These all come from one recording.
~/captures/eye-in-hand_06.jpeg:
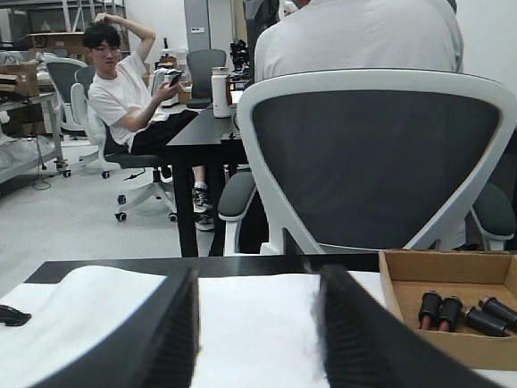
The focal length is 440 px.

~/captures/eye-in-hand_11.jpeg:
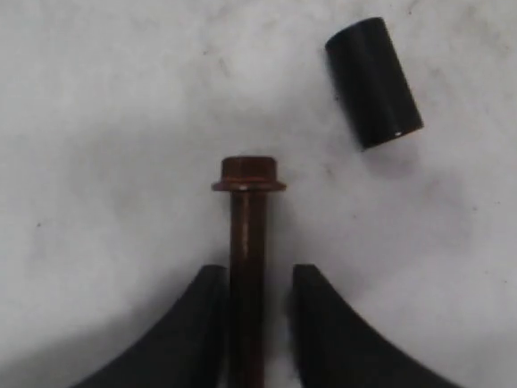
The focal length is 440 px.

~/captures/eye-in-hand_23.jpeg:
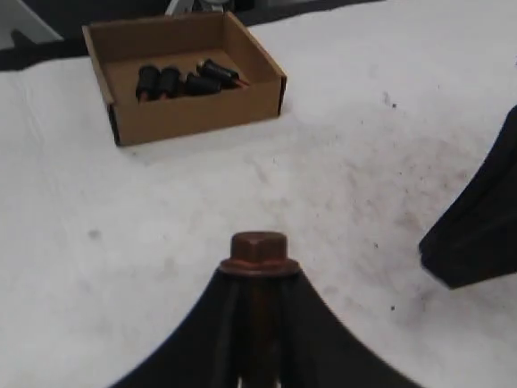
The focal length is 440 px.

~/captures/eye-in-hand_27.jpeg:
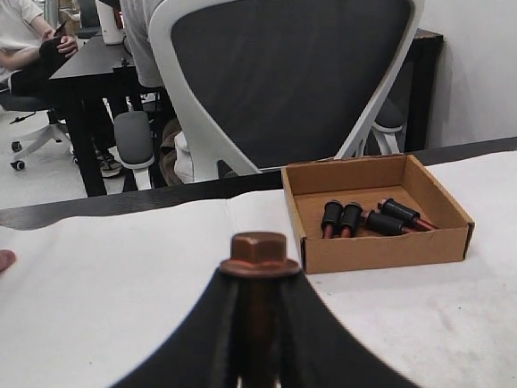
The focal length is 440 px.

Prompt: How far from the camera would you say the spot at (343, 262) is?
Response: approx. 0.400 m

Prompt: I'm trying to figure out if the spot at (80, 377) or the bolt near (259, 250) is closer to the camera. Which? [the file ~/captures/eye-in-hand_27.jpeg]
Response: the bolt near (259, 250)

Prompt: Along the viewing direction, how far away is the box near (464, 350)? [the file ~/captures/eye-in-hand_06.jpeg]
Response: approx. 0.402 m

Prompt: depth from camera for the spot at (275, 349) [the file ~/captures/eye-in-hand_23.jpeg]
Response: approx. 0.110 m

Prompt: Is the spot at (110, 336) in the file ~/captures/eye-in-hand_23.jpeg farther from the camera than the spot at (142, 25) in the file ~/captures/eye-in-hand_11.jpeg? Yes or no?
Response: yes

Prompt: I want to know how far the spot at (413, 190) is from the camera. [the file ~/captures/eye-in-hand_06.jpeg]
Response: approx. 0.708 m

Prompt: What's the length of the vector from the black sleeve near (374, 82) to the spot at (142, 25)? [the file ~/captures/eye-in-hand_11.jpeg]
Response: approx. 0.067 m

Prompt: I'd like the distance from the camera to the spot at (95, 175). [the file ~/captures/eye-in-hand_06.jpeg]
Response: approx. 3.687 m

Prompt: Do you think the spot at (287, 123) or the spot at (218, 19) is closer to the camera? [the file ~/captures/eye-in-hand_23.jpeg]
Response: the spot at (287, 123)

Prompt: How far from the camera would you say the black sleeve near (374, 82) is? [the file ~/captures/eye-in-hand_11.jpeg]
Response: approx. 0.119 m

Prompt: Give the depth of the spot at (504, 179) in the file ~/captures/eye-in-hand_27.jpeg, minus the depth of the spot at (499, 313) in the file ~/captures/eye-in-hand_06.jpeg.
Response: 0.072 m

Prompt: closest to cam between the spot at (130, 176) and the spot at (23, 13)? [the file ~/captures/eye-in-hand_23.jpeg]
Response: the spot at (130, 176)

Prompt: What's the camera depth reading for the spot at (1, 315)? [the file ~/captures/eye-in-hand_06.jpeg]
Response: approx. 0.504 m

